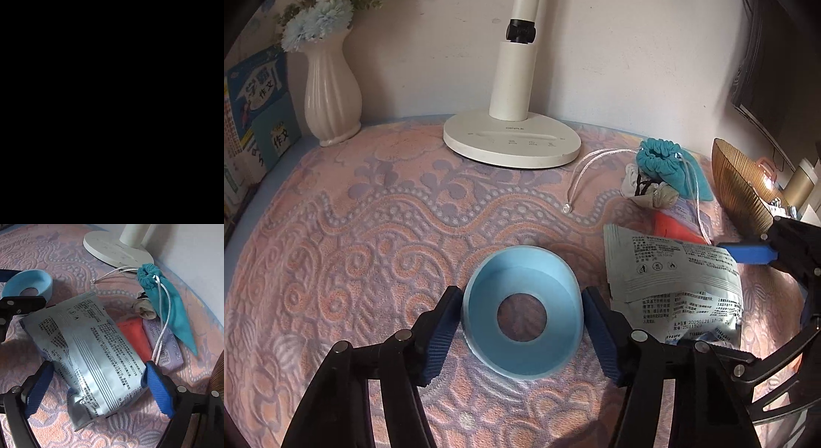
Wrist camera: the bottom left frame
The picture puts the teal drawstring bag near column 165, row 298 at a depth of 11.2 centimeters.
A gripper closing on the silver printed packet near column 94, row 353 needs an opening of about 7.0 centimeters.
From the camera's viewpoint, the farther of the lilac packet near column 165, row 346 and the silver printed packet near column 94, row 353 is the lilac packet.
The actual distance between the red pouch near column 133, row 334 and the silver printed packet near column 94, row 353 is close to 5.9 centimeters.
